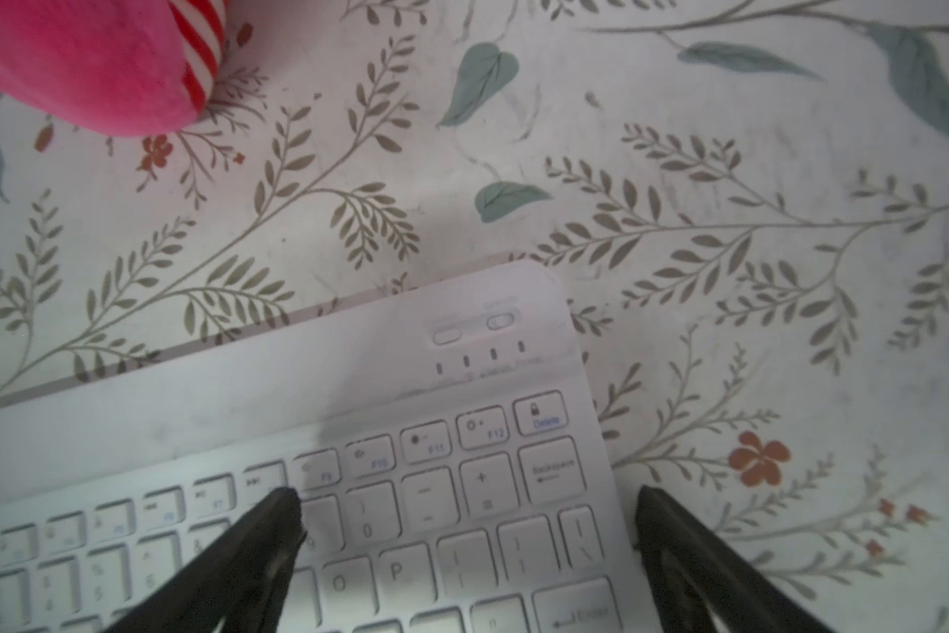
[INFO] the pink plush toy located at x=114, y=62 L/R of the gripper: left
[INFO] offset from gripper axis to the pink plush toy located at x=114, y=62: left 9.1 cm / up 10.0 cm
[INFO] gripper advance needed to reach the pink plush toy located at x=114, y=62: 4.3 cm
